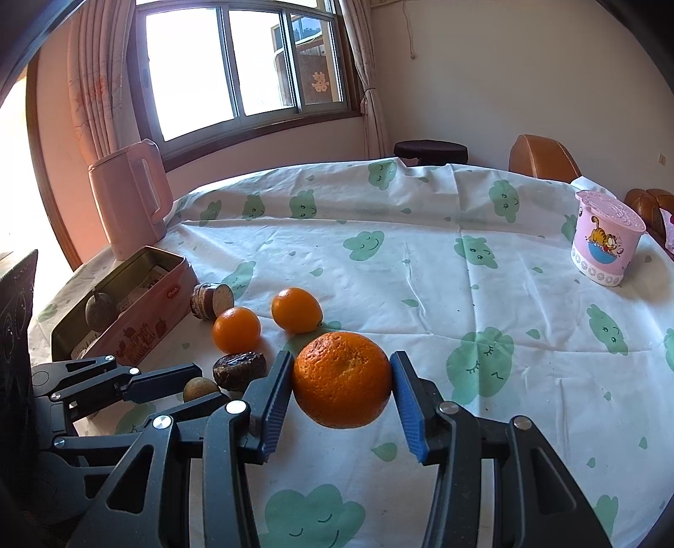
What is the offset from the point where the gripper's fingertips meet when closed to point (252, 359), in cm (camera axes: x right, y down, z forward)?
(-5.5, 0.6, 2.1)

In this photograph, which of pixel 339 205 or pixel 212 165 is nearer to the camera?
pixel 339 205

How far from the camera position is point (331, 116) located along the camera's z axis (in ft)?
5.442

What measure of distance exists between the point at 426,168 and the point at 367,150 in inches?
81.70

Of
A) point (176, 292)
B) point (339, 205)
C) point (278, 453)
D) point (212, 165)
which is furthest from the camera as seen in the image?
point (212, 165)

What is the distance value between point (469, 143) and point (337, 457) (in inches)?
97.06

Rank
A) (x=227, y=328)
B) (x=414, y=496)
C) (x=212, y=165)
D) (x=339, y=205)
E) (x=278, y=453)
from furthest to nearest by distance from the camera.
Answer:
(x=212, y=165), (x=339, y=205), (x=227, y=328), (x=278, y=453), (x=414, y=496)

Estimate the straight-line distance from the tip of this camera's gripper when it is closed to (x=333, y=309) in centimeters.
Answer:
8.5

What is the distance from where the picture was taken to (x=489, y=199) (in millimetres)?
279

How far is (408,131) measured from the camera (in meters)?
2.029

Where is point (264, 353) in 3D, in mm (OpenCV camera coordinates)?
(-56, 47, 184)

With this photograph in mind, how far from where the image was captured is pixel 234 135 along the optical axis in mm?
1145

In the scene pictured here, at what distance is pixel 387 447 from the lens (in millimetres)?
120

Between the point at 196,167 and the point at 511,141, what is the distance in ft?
7.643

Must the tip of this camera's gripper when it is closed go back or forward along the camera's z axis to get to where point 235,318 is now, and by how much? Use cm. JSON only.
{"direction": "forward", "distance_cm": 4.6}

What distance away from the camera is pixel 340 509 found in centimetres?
9.6

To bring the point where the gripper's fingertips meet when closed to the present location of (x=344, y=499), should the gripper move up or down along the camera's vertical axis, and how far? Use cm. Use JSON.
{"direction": "down", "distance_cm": 7.0}

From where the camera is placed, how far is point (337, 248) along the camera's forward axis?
285mm

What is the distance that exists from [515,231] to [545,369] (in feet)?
0.671

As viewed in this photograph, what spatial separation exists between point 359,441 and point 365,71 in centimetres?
239.7

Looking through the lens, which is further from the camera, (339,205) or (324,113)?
(324,113)

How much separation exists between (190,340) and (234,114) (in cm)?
150.0

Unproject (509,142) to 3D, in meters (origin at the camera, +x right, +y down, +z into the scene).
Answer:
(1.444, -1.263, 1.583)

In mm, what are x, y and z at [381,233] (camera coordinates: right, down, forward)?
(50, -68, 303)

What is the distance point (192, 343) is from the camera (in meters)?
0.198

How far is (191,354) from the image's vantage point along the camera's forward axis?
188 mm

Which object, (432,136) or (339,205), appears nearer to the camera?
(339,205)
